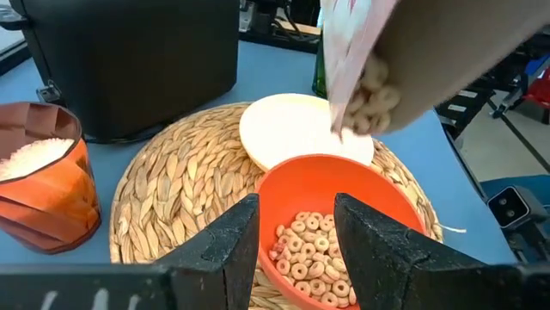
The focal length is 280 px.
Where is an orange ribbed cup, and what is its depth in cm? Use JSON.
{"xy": [50, 211], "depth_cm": 20.4}
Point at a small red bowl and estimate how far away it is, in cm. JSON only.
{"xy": [301, 185], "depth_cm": 28.3}
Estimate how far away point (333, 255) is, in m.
0.25
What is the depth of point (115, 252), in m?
0.25
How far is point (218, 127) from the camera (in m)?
0.39
